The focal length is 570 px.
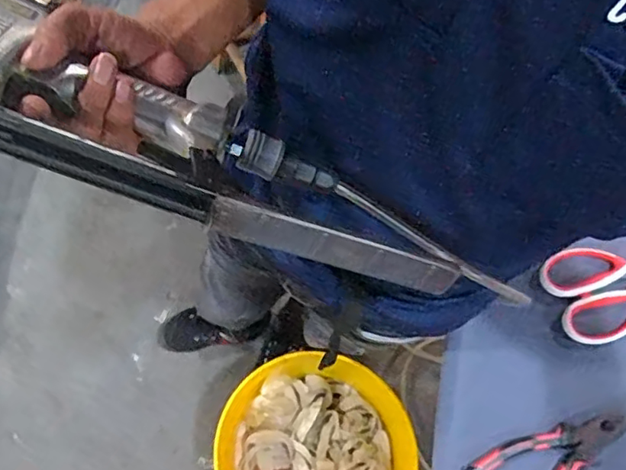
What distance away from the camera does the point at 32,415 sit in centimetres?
117.9

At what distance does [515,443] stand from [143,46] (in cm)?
48.6

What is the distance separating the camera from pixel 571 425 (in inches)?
22.37

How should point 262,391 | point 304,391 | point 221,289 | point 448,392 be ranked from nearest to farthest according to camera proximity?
1. point 448,392
2. point 221,289
3. point 262,391
4. point 304,391

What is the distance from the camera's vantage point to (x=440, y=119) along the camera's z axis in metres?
0.348

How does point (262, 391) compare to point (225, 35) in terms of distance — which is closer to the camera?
point (225, 35)

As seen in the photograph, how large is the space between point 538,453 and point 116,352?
0.981 m

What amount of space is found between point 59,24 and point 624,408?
599 mm

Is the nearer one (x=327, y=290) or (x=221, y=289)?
(x=327, y=290)

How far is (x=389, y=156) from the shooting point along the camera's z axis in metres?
0.370

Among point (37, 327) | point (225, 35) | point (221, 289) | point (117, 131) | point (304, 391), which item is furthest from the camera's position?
point (37, 327)

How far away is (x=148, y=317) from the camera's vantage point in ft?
4.304

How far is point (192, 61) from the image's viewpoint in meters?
0.398

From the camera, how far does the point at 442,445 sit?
0.570 meters

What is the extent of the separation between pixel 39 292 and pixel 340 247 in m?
1.185

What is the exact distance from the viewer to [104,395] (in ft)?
4.025

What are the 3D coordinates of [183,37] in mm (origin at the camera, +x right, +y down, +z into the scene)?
(-90, -136, 388)

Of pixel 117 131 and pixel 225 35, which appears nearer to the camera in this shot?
pixel 117 131

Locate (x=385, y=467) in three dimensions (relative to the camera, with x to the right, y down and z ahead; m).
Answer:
(0.125, 0.407, 0.997)

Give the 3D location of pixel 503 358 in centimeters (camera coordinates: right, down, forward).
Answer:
(19.2, 12.7, 59.4)

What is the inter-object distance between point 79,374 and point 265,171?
3.447ft

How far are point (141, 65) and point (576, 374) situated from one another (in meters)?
0.502

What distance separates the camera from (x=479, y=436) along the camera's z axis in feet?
1.854
